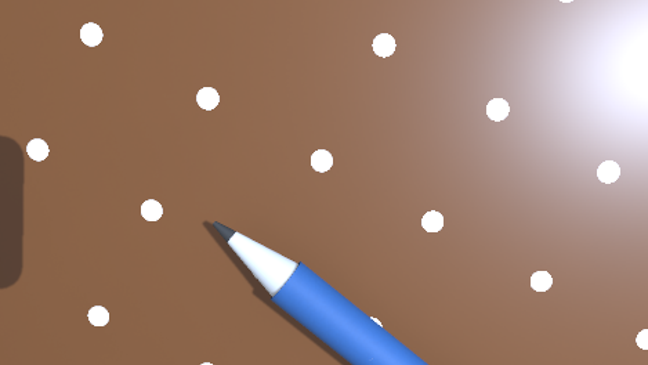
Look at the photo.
> How far is the marker seen at (370, 347) from where the picture was taken?
13.4cm
> How far is the spot at pixel (365, 147) from where the picture was taken?
14.2cm
> How far is the spot at pixel (91, 60) from where the picture was taken?
14.4cm
> How far is the spot at pixel (464, 89) from where the picture was taken?
13.8cm
> How far is the spot at pixel (301, 112) from where the picture was taken?
14.2cm
> How far is the spot at pixel (455, 271) from where the picture was taken?
14.4cm
